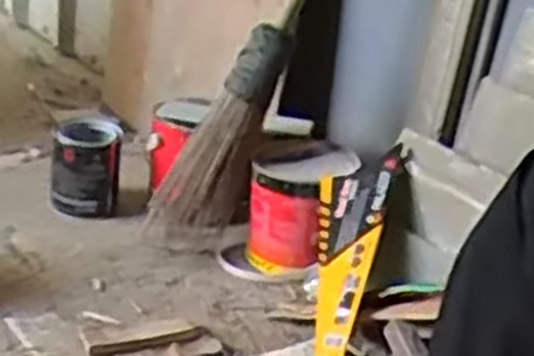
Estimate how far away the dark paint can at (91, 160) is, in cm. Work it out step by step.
Edge pixels: (86, 116), (86, 218)
Physical size ≈ 16.2 cm
Size in the image = 218 - 116 = 102 px
Focal length ≈ 950 px
Distance = focal length · physical size / size in the image = 950 · 16.2 / 102 = 150.9 cm
